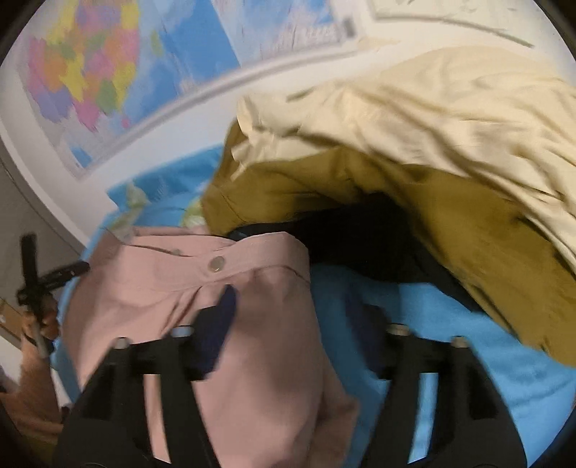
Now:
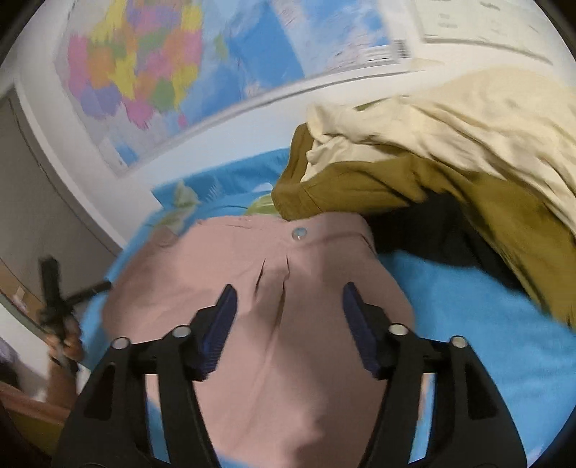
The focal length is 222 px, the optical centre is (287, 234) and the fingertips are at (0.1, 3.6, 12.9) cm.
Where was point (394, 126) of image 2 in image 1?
[325, 114]
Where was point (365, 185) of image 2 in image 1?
[289, 187]
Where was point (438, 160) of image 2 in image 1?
[377, 154]
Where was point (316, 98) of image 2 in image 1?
[250, 89]
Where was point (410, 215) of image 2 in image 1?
[353, 227]
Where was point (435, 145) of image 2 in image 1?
[374, 136]
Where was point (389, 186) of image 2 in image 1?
[315, 187]
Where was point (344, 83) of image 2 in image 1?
[282, 71]
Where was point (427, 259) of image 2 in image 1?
[376, 279]
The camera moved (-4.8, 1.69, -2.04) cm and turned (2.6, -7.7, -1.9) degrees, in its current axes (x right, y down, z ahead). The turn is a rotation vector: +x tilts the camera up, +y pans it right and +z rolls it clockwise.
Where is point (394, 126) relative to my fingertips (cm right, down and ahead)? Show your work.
Match in image 1: (325, 114)
Lens distortion: too large to triangulate
Estimated depth: about 18.7 cm
Right of the camera: about 10.8 cm
Down from the camera: about -11.0 cm
From the fingertips = (right, down, depth) - fingertips = (10.8, -11.0, 18.7) - (0.1, 3.6, 12.9) = (10.7, -14.6, 5.8) cm
Would closing now pinch that exact spot? no
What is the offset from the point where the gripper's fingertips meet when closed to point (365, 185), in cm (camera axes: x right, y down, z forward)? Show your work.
Match in image 1: (289, 187)
Lens distortion: too large to triangulate
Estimated depth: about 20.1 cm
Right of the camera: about 7.5 cm
Down from the camera: about -4.7 cm
From the fingertips = (right, down, depth) - fingertips = (7.5, -4.7, 20.1) - (0.1, 3.6, 12.9) = (7.4, -8.3, 7.2) cm
Would closing now pinch that exact spot? no
